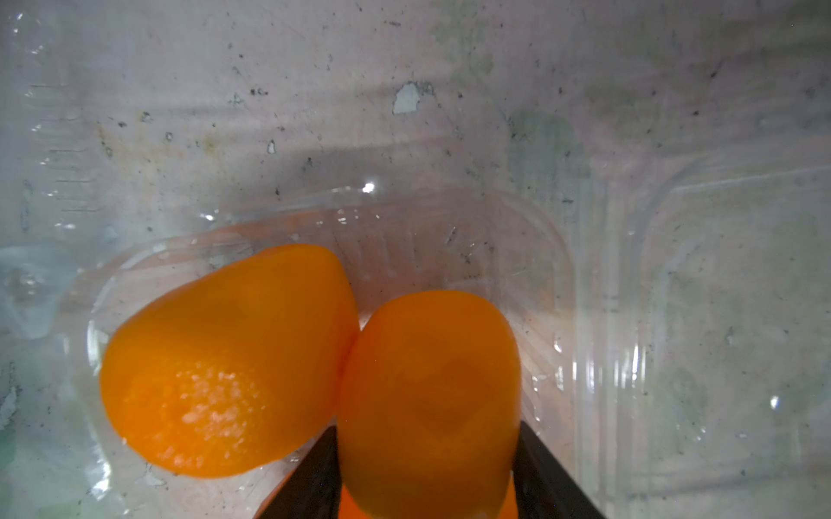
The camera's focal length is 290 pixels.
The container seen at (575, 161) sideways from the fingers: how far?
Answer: 2.6 inches to the right.
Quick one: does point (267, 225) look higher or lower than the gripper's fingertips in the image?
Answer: Higher.
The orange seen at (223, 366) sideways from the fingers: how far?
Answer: 1.9 inches to the left.
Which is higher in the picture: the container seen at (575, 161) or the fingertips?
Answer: The container seen at (575, 161).
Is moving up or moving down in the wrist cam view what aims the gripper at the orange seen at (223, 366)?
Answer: Up.
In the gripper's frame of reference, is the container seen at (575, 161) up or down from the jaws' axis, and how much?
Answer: 2.7 inches up.
